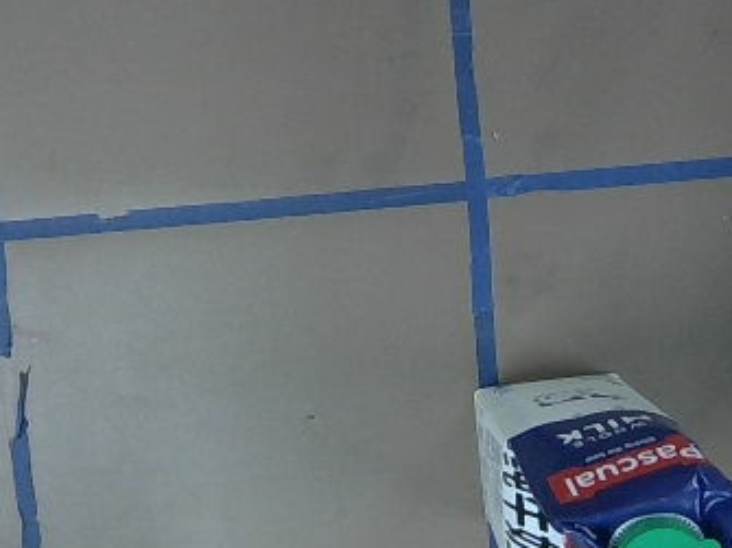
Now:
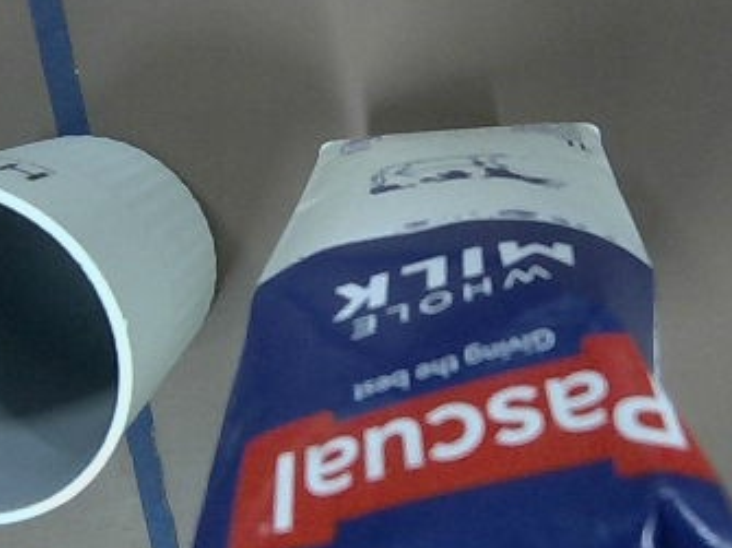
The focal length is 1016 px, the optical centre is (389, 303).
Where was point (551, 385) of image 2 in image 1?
moved
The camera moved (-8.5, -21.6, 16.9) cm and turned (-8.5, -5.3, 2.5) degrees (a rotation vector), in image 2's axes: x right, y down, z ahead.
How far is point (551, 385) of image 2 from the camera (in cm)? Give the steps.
Match in image 1: it moved, so can't triangulate
Depth: about 12.6 cm
